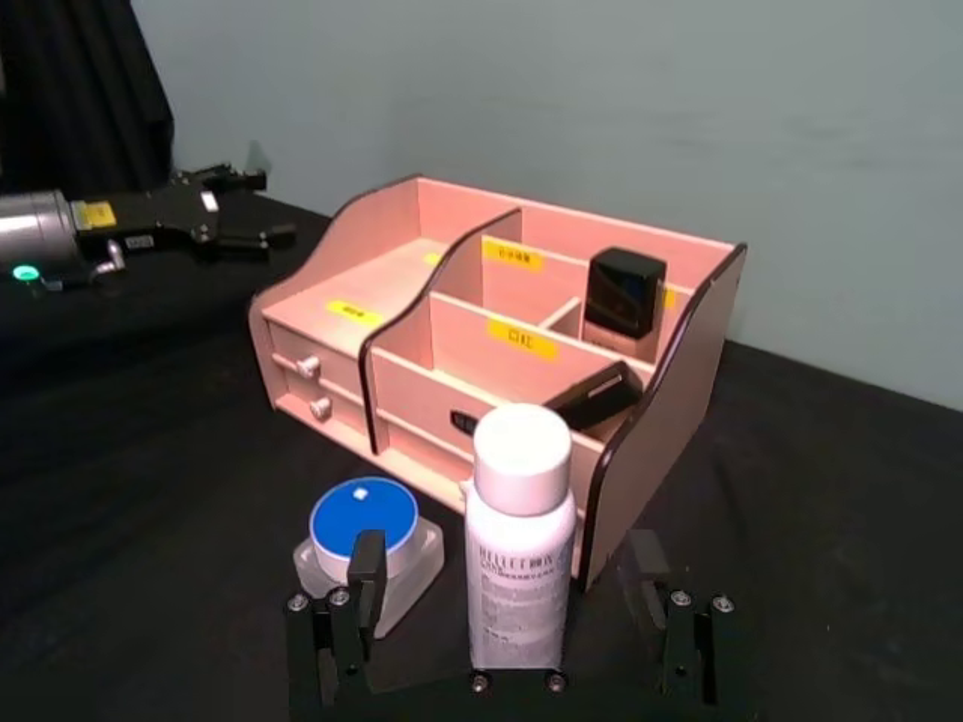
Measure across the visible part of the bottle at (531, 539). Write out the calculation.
Actual span ~ 4.1 cm
Edge pixels: (465, 539), (574, 539)
Apparent span = 574 - 465 = 109 px
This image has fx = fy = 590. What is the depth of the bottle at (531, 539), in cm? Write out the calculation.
Depth = focal length * actual span / apparent span = 590 * 4.1 / 109 = 22.2 cm
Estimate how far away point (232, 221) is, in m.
0.826
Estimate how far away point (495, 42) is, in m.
0.558
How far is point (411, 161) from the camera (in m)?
0.693
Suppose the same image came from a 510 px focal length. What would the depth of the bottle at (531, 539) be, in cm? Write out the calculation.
Depth = focal length * actual span / apparent span = 510 * 4.1 / 109 = 19.2 cm
